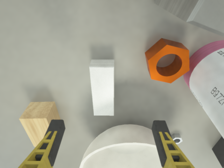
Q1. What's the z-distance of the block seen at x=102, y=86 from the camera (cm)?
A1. 14.2

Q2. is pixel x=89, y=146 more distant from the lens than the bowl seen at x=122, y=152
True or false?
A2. False

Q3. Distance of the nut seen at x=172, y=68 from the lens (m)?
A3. 0.139

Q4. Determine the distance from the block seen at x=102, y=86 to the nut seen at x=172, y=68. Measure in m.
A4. 0.066

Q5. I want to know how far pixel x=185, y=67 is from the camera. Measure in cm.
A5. 12.8

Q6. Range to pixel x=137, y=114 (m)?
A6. 0.183

